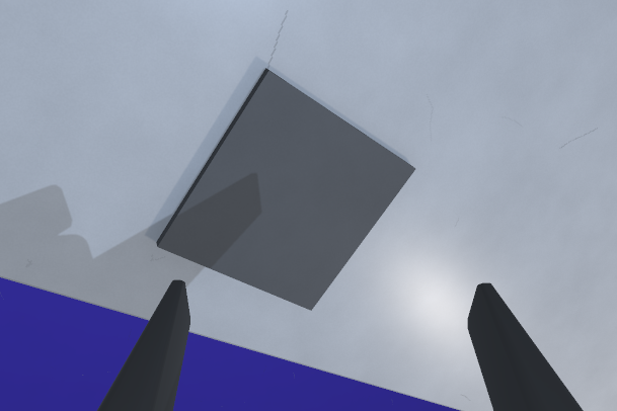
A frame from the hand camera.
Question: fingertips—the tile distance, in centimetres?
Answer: 11.1 cm

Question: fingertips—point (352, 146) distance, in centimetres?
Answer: 11.9 cm

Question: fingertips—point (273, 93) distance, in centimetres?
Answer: 11.1 cm

